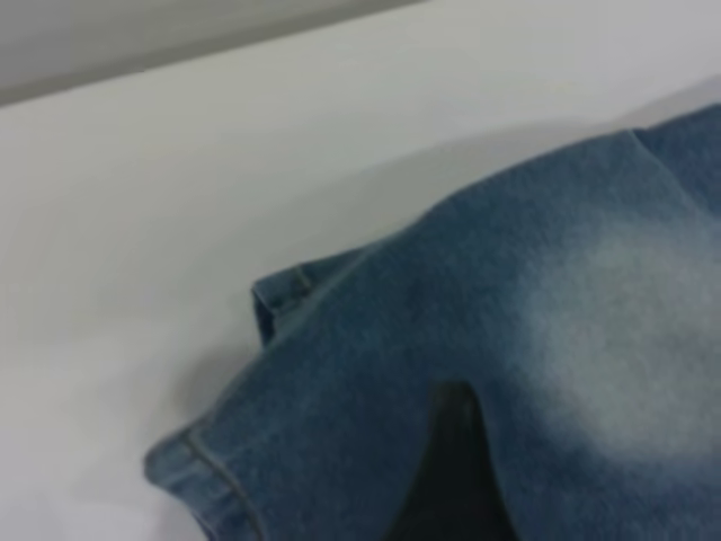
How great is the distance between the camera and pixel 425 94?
1.014 feet

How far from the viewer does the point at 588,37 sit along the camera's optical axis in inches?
12.84

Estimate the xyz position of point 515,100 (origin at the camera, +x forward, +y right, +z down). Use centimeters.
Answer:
(31.4, 6.7, -8.1)

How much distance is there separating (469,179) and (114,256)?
0.496 ft

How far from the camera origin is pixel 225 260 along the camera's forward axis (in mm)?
280

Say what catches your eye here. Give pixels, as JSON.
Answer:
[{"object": "leg hems", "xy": [225, 472]}]

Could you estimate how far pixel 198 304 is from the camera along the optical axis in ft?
0.901

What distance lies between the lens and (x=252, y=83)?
0.300m

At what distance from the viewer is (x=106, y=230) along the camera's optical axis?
277 mm

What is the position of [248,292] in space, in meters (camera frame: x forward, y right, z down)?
(0.278, -0.048, 0.006)

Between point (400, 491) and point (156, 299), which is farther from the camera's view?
point (156, 299)

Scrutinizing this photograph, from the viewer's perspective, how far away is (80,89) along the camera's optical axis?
29.1 cm

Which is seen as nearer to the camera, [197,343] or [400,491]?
[400,491]

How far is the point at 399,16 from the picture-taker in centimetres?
31.8

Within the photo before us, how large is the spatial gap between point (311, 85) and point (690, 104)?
17.6 centimetres

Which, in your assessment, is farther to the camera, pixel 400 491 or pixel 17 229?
pixel 17 229

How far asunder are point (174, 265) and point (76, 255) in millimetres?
37
